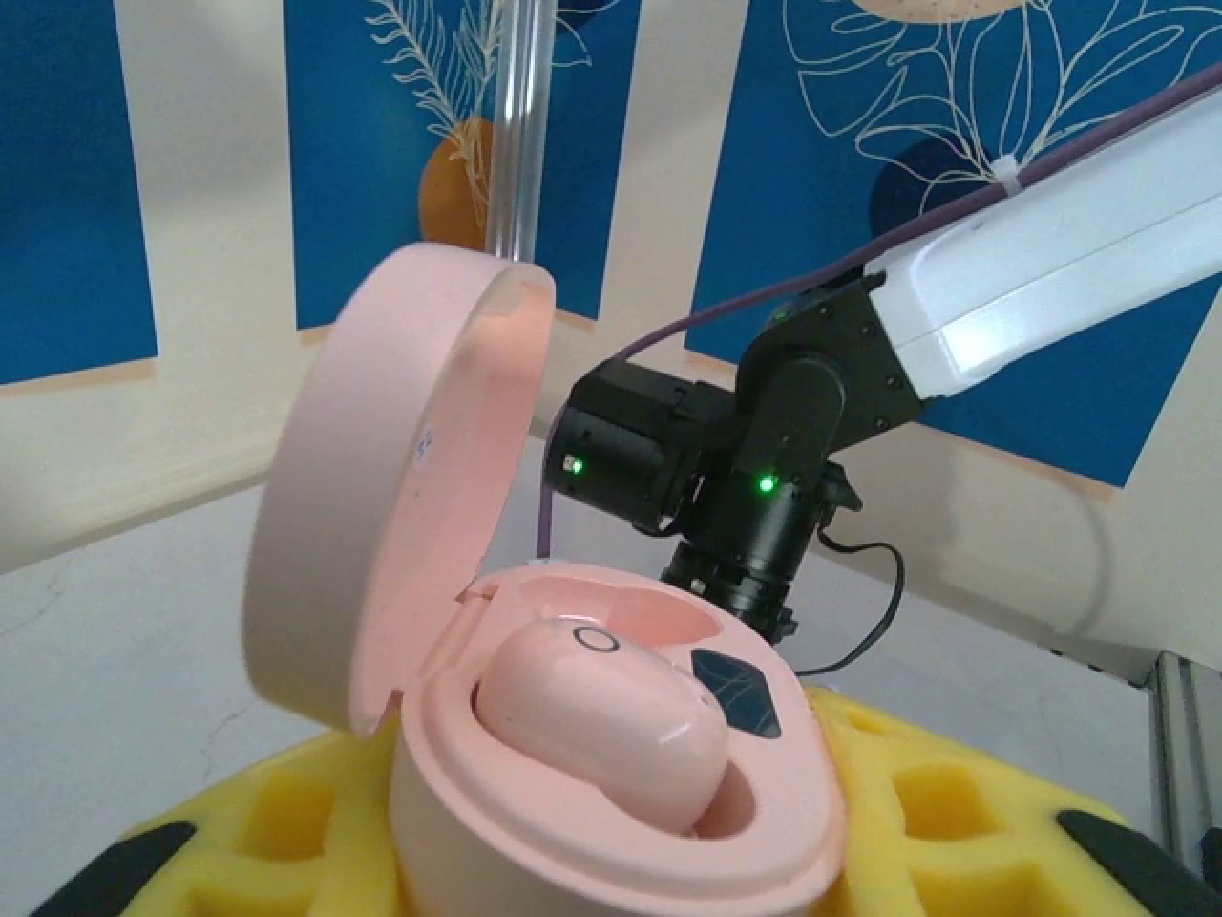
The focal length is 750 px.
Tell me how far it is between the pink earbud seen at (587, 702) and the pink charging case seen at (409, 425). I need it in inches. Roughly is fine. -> It comes to 1 inch.
